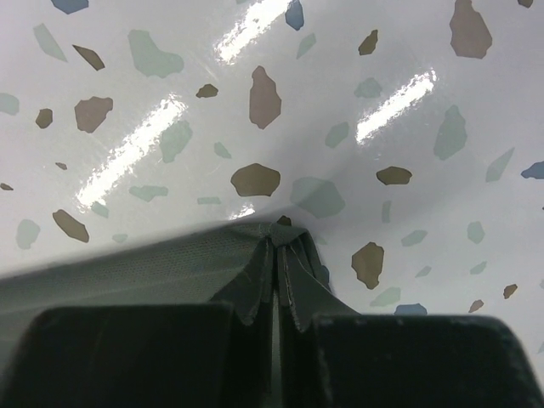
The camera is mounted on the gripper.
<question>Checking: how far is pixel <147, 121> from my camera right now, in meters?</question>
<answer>0.138</answer>
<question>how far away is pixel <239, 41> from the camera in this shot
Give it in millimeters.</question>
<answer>121</answer>
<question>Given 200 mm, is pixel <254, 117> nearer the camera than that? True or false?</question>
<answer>True</answer>
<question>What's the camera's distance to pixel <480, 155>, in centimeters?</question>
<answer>13.0</answer>
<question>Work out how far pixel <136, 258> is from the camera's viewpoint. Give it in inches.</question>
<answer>6.6</answer>
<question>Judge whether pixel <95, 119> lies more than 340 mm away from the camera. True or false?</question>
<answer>False</answer>
